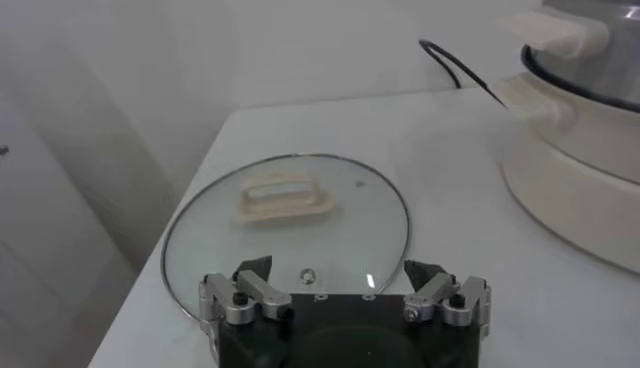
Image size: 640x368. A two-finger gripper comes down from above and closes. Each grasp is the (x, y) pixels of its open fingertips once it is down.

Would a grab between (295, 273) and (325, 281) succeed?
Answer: Yes

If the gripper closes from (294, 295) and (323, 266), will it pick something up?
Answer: Yes

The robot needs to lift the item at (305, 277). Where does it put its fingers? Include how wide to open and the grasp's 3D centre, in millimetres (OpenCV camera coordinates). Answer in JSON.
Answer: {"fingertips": [[290, 284], [326, 276]], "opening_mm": 36, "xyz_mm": [-13, 91, 316]}

